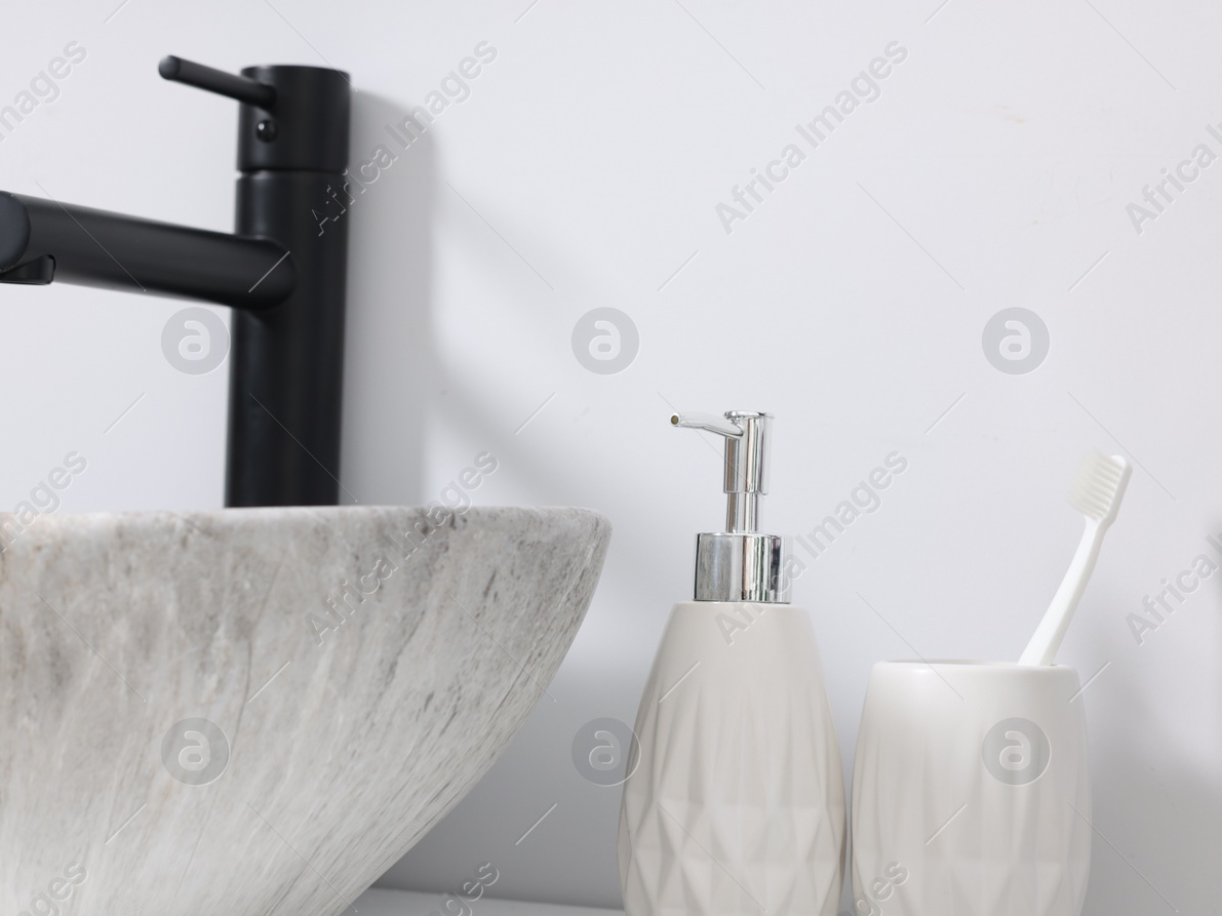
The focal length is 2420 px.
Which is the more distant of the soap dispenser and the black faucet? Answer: the black faucet
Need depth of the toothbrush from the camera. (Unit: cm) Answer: 79.2cm
